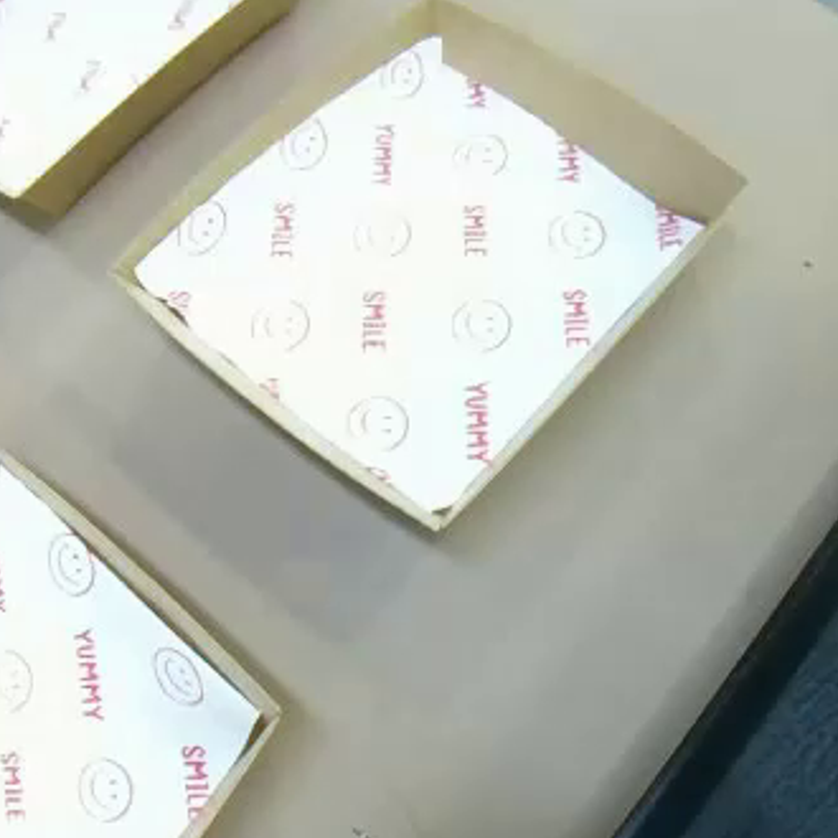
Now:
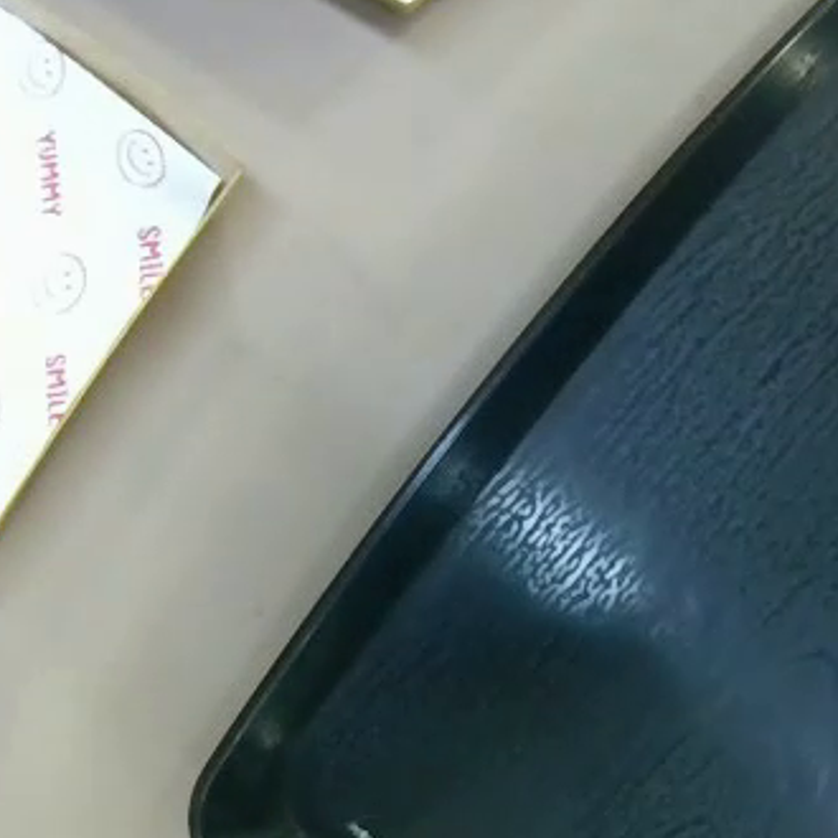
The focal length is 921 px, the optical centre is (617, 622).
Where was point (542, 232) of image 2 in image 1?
[592, 760]
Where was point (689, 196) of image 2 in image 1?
[742, 718]
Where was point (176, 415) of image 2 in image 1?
out of view
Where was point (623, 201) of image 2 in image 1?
[675, 721]
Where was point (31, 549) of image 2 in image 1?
out of view
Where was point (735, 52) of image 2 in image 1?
[783, 535]
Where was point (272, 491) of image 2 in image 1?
out of view
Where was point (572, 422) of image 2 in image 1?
out of view
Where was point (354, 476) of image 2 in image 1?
out of view
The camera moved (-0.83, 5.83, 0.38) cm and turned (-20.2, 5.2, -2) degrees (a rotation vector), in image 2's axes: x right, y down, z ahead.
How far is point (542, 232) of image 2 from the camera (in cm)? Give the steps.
In image 1: (592, 760)
Lens distortion: too large to triangulate
Depth ~ 24.3 cm
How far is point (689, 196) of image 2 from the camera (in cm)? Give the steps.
In image 1: (742, 718)
Lens distortion: too large to triangulate
Depth ~ 23.7 cm
